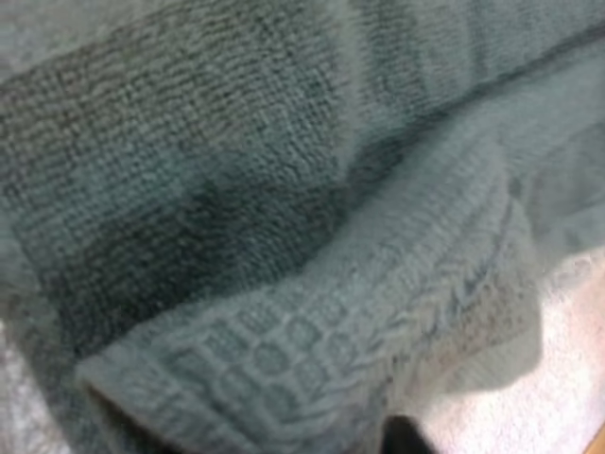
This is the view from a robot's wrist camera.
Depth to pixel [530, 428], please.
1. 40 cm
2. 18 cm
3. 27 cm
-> 3
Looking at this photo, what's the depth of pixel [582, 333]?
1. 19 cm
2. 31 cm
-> 2
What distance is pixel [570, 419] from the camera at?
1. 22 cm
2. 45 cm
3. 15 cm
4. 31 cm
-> 4
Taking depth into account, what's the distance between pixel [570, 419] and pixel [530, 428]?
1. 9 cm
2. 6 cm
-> 2
